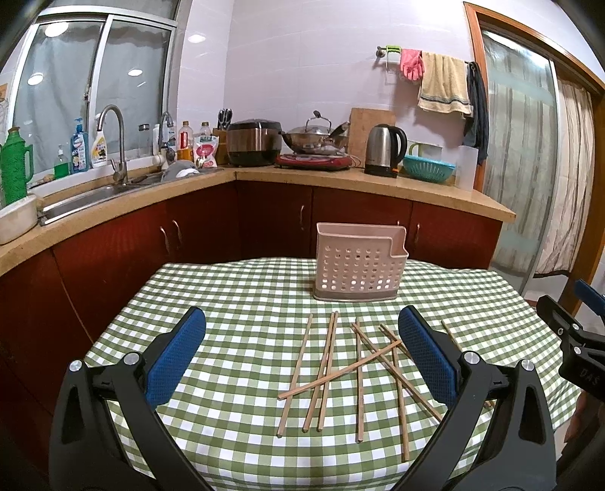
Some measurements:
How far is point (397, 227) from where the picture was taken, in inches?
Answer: 18.0 inches
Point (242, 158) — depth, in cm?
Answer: 102.4 centimeters
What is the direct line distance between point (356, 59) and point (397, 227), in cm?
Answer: 118.8 centimeters
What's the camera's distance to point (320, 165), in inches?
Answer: 35.8 inches
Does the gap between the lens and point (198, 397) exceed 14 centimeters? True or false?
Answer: true
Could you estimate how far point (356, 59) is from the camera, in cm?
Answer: 101.4 centimeters
